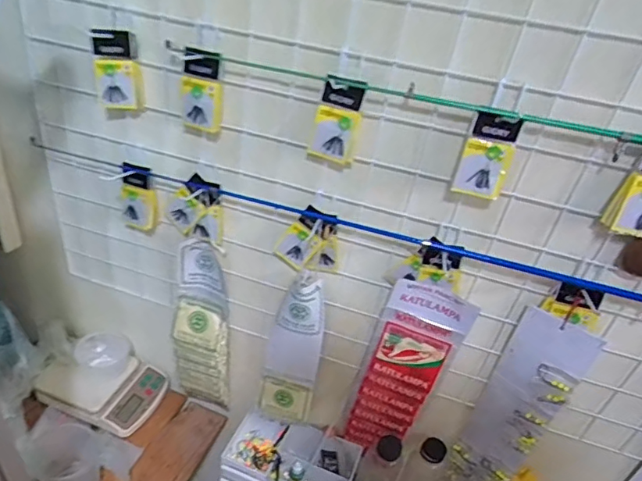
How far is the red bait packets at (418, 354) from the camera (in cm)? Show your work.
Opposite edges: (442, 288), (357, 444)
Real size ≈ 27.8 cm
Size in the image = √((442 - 357)² + (444 - 288)²) = 178 px
Focal length ≈ 520 px
Depth = focal length × real size / size in the image = 520 × 27.8 / 178 = 81.2 cm
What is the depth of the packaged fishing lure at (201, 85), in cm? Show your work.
Opposite edges: (201, 49), (201, 132)
Real size ≈ 10.5 cm
Size in the image = 132 - 49 = 83 px
Depth = focal length × real size / size in the image = 520 × 10.5 / 83 = 65.8 cm
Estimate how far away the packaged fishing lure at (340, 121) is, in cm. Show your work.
Opposite edges: (347, 80), (328, 162)
Real size ≈ 10.0 cm
Size in the image = √((347 - 328)² + (162 - 80)²) = 84 px
Depth = focal length × real size / size in the image = 520 × 10.0 / 84 = 61.9 cm
